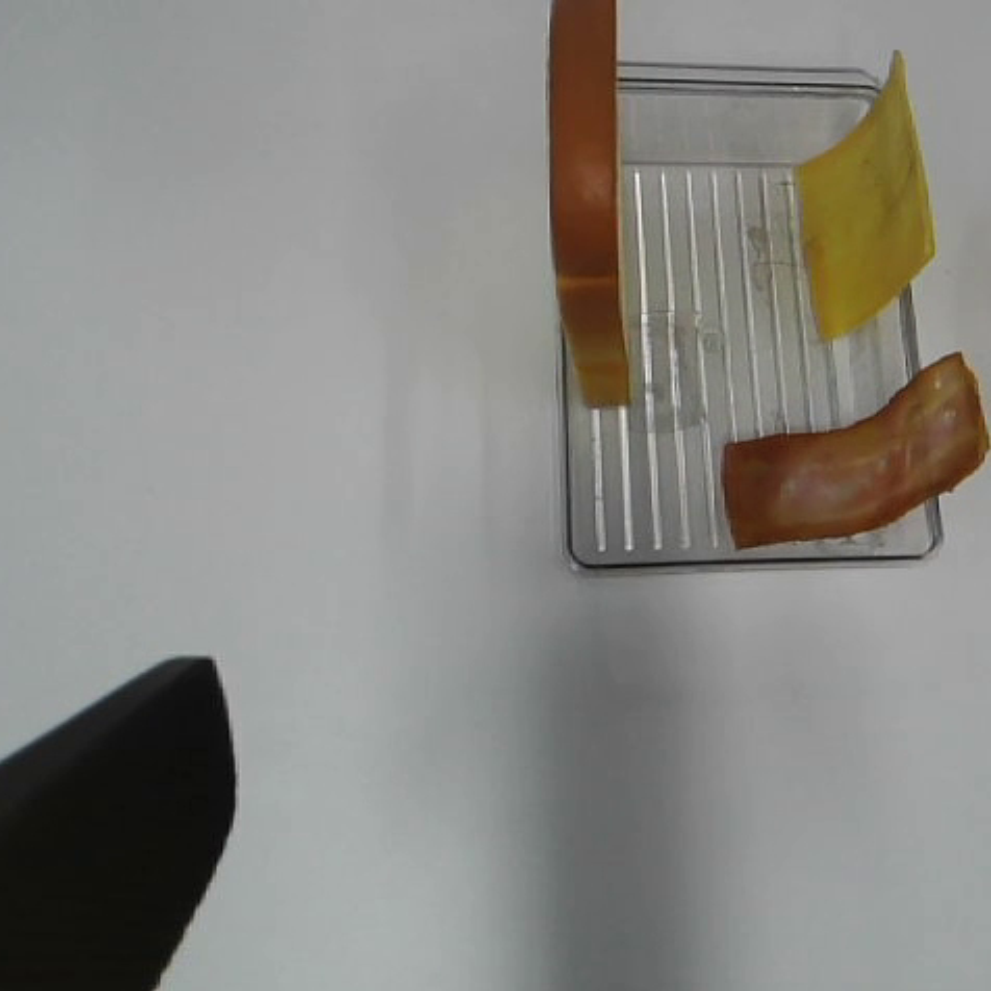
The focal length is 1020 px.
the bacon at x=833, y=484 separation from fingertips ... 295 millimetres
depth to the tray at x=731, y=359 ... 421 millimetres
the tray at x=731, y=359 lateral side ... right
